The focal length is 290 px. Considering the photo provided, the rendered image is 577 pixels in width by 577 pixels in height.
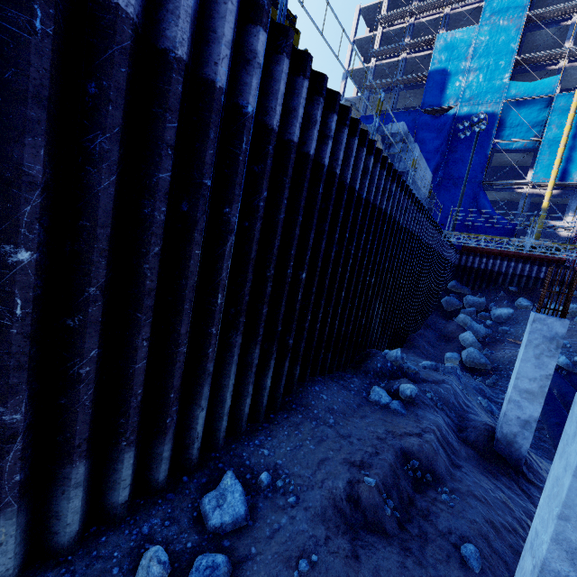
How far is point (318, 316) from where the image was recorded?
636 cm

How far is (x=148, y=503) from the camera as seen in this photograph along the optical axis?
11.9 ft

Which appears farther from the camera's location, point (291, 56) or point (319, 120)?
point (319, 120)

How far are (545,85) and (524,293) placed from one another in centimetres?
2084

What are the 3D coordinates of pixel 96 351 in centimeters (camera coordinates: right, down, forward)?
(-182, 59, 272)

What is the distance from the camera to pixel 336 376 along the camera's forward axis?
25.4 feet

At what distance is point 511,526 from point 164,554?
590 centimetres

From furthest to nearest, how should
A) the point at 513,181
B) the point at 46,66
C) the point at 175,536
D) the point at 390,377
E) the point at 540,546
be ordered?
the point at 513,181
the point at 390,377
the point at 175,536
the point at 540,546
the point at 46,66

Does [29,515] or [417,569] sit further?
[417,569]

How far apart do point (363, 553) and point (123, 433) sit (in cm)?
332

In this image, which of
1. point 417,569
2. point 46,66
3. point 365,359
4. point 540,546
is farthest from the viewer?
point 365,359

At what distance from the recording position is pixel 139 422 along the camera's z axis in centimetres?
332

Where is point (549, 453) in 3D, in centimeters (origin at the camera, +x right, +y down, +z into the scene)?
(841, 530, 930)

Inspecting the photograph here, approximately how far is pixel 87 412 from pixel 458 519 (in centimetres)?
576

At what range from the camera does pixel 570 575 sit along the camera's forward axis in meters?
2.63

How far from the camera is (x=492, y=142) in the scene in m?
29.7

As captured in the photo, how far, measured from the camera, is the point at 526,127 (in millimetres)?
28516

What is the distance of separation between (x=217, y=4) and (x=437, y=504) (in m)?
7.60

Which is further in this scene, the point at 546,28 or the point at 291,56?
the point at 546,28

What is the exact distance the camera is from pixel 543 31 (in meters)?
29.2

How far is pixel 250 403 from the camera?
4.97m

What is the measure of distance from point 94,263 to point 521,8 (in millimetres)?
44947

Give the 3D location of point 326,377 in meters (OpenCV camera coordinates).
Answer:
(1.00, 2.32, 7.55)
